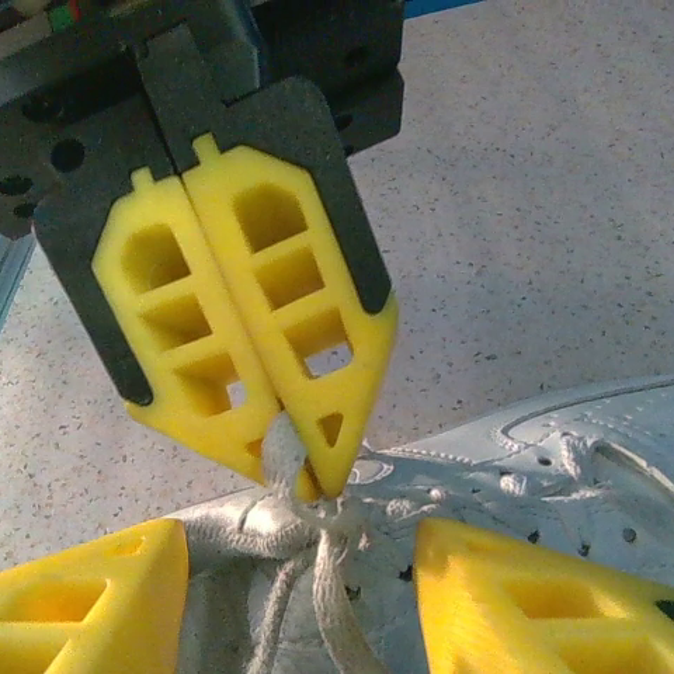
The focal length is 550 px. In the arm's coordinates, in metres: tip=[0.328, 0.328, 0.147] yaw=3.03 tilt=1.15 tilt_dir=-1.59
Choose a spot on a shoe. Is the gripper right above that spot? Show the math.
Shoe: pixel (615, 476)
Spot straight below the gripper: (324, 590)
Gap right in the picture ≈ 0.079 m
Gap up in the picture ≈ 0.037 m
Picture right, in the arm's axes = (cos(yaw), sin(yaw)) = (cos(3.03), sin(3.03)) = (-0.994, 0.111)
Picture up, in the arm's axes = (-sin(yaw), cos(yaw)) = (-0.111, -0.994)
Move = gap right × picture right + gap up × picture up = 0.079 × (-0.994, 0.111) + 0.037 × (-0.111, -0.994) = (-0.083, -0.028) m
Goal = tip + move = (0.328, 0.328) + (-0.083, -0.028) = (0.245, 0.300) m
Distance to move = √((-0.083)² + (-0.028)²) = 0.088 m
Lined up (within 0.02 m)? 0.088 ≥ 0.02, so no
